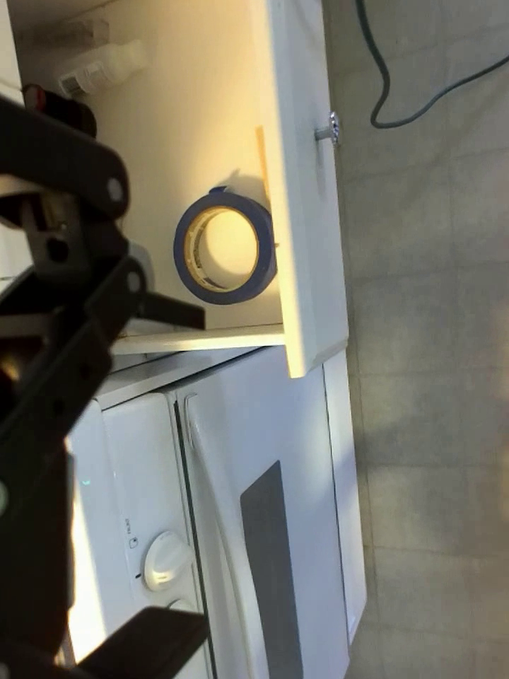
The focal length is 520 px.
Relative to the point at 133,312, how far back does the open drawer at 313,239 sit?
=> 11.6 inches
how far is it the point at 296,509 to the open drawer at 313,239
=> 22.2 inches
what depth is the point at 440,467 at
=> 48.1 inches
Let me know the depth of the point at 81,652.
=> 17.4 inches
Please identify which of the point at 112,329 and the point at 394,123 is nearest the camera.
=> The point at 112,329
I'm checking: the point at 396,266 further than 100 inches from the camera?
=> No
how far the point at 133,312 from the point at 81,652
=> 17.7 inches
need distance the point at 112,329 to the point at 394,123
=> 47.2 inches
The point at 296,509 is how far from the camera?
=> 33.2 inches
